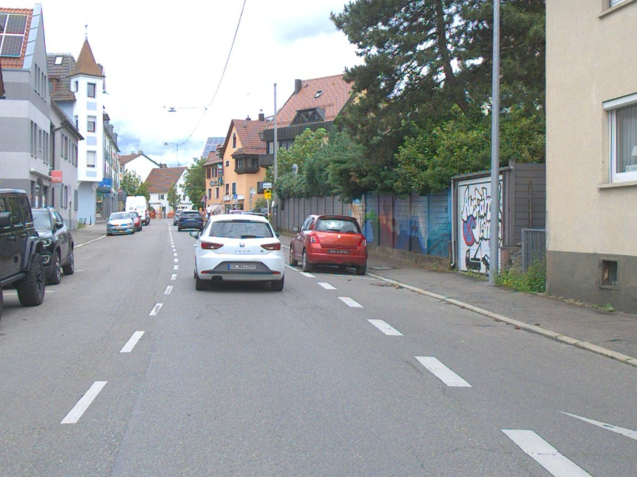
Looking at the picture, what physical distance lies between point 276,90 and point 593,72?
39.2 m

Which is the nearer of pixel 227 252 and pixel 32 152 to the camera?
pixel 227 252

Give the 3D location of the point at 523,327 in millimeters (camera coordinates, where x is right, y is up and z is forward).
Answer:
(3049, -1260, 12015)

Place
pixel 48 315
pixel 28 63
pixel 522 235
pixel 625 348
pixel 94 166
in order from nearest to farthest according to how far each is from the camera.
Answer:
pixel 625 348 < pixel 48 315 < pixel 522 235 < pixel 28 63 < pixel 94 166

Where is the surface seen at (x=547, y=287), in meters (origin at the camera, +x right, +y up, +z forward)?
(4.64, -0.95, 16.39)

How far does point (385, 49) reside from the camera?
24.0m

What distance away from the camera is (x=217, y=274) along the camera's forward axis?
47.7 ft

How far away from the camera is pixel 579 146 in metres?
14.8

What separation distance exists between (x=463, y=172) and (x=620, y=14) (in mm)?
8034

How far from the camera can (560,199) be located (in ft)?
50.9

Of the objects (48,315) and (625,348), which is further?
(48,315)

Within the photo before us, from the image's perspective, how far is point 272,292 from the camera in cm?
1533

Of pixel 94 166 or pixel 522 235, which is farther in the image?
pixel 94 166

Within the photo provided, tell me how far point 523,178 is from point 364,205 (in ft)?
41.4

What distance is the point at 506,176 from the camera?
18227mm

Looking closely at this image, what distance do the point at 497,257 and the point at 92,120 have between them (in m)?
61.4

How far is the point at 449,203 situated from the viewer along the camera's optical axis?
21534 millimetres

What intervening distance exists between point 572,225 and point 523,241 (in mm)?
3078

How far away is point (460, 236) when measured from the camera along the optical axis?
68.8 feet

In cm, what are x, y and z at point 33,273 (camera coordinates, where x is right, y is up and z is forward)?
(-469, -56, 1307)

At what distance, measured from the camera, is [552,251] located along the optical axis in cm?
1581

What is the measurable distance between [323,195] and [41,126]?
16.2 meters

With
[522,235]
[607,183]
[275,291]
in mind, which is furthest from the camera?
[522,235]
